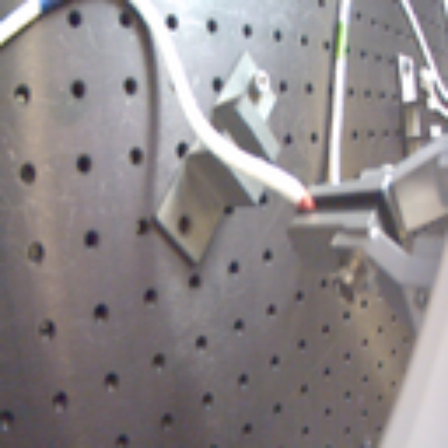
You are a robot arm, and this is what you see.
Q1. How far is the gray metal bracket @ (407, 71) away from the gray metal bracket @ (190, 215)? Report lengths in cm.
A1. 25.1 centimetres

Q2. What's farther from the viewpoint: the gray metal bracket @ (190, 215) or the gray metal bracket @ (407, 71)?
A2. The gray metal bracket @ (407, 71)

